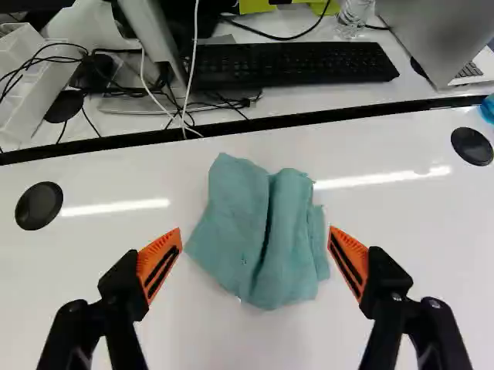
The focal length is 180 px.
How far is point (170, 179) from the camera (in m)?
0.330
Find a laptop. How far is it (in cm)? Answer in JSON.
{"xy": [446, 34], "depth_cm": 34.3}
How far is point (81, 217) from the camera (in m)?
0.305
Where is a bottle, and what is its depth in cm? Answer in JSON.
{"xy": [352, 17], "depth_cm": 43.3}
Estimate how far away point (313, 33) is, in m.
0.458
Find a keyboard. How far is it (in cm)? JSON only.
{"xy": [237, 65], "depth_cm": 37.4}
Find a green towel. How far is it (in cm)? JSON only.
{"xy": [258, 240], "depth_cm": 26.5}
